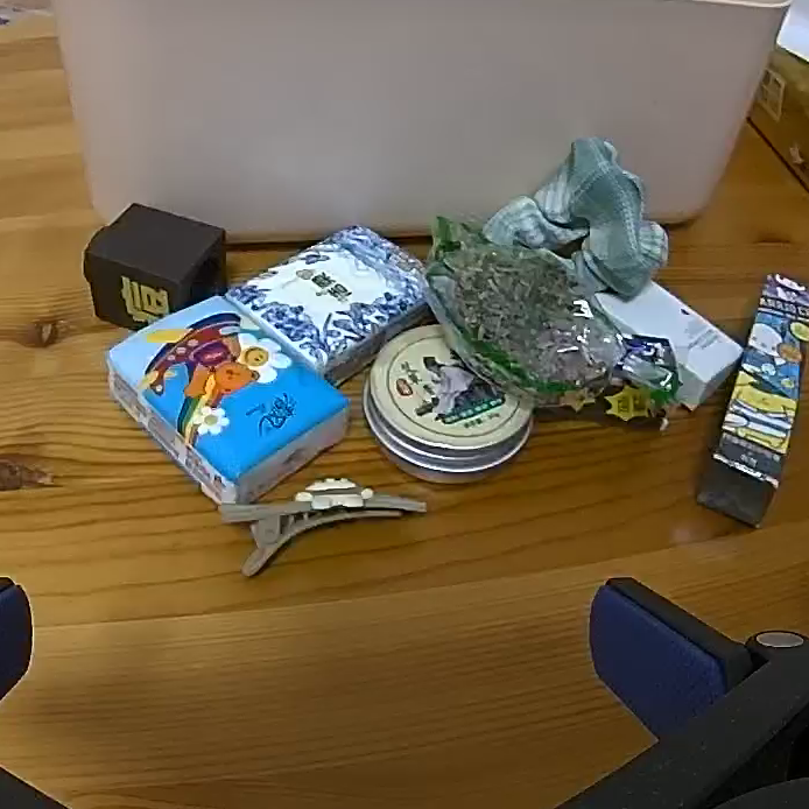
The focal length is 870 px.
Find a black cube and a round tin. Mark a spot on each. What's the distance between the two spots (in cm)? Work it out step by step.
Black cube: at (153, 281), depth ~ 28.6 cm
Round tin: at (447, 406), depth ~ 26.4 cm
Offset in the image plane ~ 10.3 cm
Depth offset = 28.6 - 26.4 = 2.2 cm
Distance = sqrt(offset in the image plane**2 + depth offset**2) = sqrt(10.3**2 + 2.2**2) = 10.5 cm
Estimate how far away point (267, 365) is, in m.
0.27
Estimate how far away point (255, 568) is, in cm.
23.9
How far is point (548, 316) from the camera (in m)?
0.26
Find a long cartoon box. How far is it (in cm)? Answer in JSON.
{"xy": [765, 398], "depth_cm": 26.7}
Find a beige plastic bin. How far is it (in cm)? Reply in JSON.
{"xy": [409, 95], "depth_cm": 28.4}
